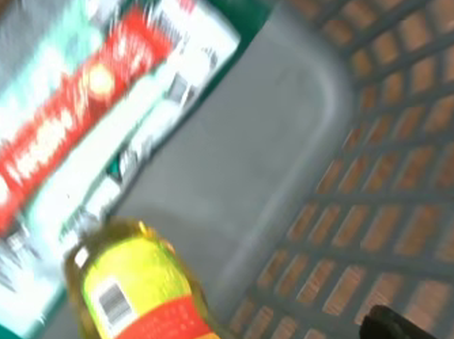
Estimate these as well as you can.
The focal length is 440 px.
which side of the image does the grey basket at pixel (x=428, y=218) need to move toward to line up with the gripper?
left
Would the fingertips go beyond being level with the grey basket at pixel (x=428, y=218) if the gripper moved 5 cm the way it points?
nope
